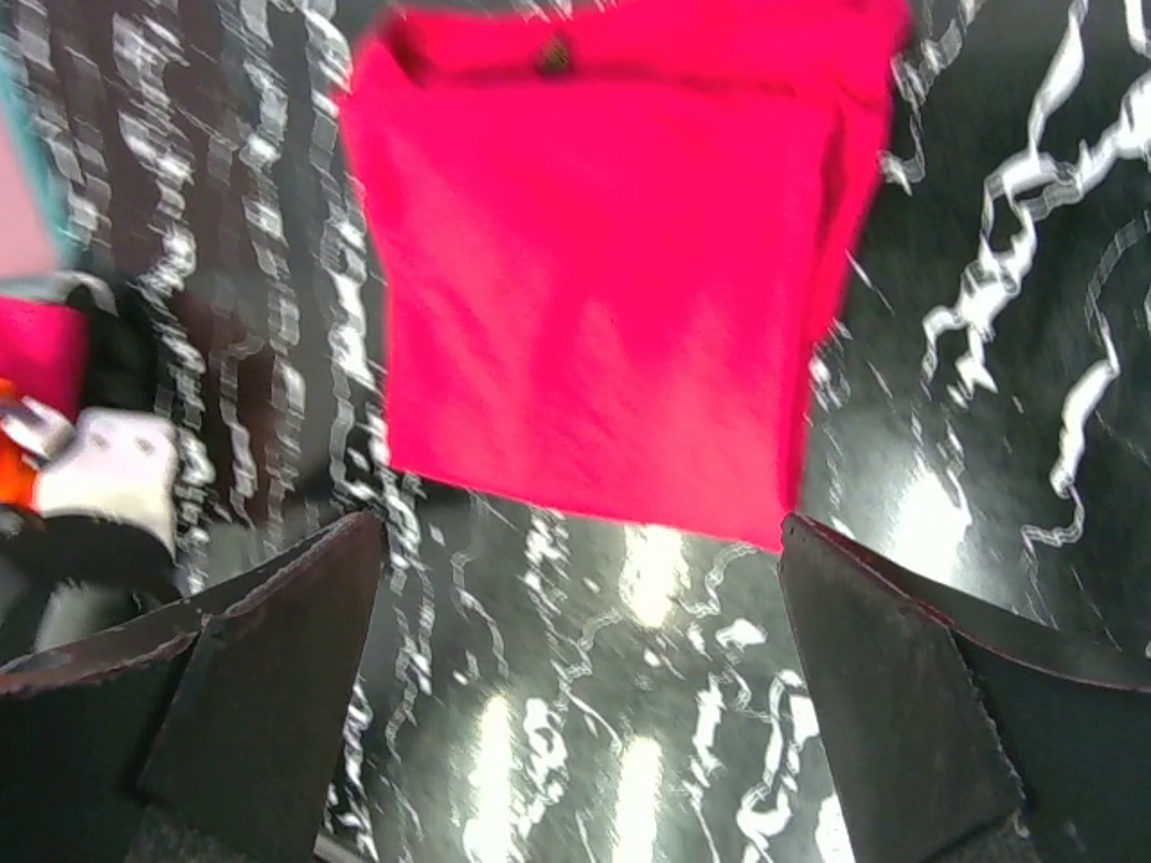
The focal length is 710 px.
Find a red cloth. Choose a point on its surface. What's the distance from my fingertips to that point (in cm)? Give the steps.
Where the fingertips would meet: pixel (574, 531), depth ≈ 14.9 cm
Red cloth: pixel (617, 196), depth ≈ 27.9 cm
Ahead = object depth - fingertip depth = 27.9 - 14.9 = 13.0 cm
Right of the fingertips ≈ 1.6 cm
Down from the fingertips ≈ -11.6 cm
Total distance = sqrt(ahead^2 + right^2 + down^2) = sqrt(13.0^2 + 1.6^2 + (-11.6)^2) = 17.5 cm
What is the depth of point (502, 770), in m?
0.443
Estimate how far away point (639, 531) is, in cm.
35.3
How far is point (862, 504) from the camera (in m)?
0.298
